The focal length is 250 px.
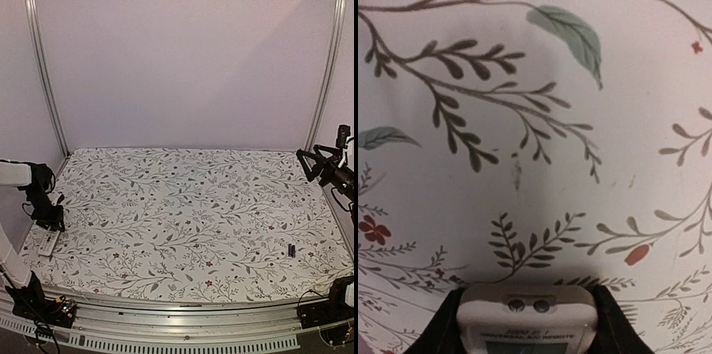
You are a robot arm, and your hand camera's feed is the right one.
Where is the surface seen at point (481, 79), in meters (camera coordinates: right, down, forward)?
(-0.015, -0.027, 0.065)

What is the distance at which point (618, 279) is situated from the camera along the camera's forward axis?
0.094 metres

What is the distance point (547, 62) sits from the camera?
6.3 cm

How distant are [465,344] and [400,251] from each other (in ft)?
0.152

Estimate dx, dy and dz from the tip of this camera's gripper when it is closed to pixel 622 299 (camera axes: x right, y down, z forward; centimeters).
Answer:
(4.3, 0.4, 0.5)

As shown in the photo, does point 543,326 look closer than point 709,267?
Yes

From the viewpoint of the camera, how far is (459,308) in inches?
2.93

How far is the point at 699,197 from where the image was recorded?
8.0 cm

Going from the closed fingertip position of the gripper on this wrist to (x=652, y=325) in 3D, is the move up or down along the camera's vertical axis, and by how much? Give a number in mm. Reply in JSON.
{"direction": "down", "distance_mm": 30}

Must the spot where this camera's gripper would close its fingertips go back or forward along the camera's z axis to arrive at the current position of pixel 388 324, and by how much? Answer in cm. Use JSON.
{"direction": "forward", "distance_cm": 1.8}

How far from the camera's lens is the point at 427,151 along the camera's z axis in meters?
0.073

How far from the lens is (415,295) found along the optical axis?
9.9cm

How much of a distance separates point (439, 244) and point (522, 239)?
1.23 inches

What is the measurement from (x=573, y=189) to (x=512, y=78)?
3.8 cm

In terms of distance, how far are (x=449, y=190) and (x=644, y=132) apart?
0.209ft

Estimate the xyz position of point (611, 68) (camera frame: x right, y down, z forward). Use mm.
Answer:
(21, -30, 64)

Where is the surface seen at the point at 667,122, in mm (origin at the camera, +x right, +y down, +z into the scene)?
(41, -17, 69)

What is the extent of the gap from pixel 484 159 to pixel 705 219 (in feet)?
0.285

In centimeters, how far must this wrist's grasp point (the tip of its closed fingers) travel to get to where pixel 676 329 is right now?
9.9

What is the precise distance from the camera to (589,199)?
79mm

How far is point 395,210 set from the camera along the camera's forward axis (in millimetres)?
81

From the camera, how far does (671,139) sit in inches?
2.82

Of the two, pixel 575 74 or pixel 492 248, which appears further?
pixel 492 248

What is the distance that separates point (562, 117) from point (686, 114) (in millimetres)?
40

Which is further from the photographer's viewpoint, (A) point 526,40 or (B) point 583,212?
(B) point 583,212
